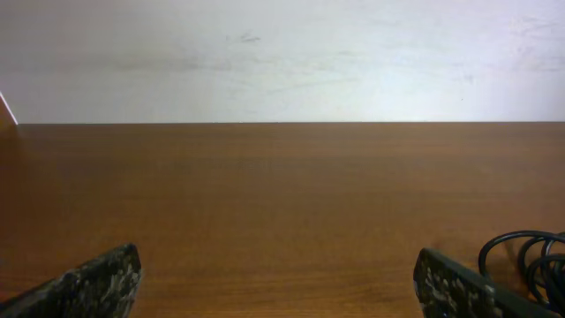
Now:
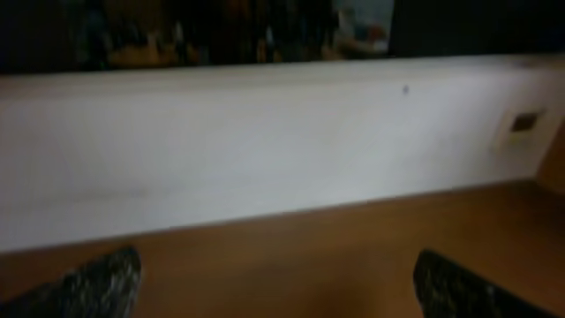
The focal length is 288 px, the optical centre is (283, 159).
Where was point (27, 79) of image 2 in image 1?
out of view
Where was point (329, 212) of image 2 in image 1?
[417, 126]
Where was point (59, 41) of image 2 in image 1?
out of view
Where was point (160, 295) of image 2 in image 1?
[198, 170]
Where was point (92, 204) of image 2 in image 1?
[137, 74]
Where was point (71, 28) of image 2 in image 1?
out of view
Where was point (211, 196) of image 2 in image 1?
[270, 83]
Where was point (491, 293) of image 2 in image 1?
on the gripper
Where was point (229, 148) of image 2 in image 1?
[299, 13]
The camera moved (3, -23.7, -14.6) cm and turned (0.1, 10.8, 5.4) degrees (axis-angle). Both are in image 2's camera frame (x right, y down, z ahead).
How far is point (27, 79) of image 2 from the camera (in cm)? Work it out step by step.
Match in image 1: out of view, so can't triangulate
Depth by eye ≈ 51.7 cm
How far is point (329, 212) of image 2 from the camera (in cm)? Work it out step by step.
Match in image 1: (417, 126)
Lens distortion: small
With the camera's turn undone = (417, 126) rotated by (-0.1, -10.8, -5.4) degrees = (352, 119)
Shift in y = 119 - 212 = -93 px
Pixels from centre = 119 - 159 = -40 px
Depth = (focal length × move down - pixels from centre × move ahead) / shift = (288 × (-23.7) - (-40) × (-14.6)) / (-93) = (-6825.6 - 584) / (-93) = -7409.6 / (-93) = 79.7 cm
